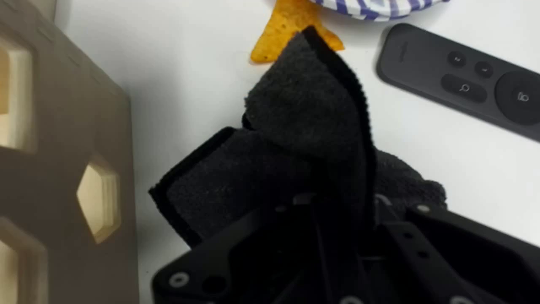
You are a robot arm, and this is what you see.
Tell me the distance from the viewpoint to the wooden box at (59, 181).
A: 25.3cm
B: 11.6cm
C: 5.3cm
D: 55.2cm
B
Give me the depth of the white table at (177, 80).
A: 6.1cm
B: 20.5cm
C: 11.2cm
B
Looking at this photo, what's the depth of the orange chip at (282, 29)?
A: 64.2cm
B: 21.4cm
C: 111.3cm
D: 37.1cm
B
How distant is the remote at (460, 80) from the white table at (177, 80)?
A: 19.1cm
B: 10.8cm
A
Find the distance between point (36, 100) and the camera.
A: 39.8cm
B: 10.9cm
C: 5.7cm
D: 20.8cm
B
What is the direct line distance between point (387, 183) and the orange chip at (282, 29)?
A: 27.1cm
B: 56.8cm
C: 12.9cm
C
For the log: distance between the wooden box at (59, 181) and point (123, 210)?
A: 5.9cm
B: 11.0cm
A
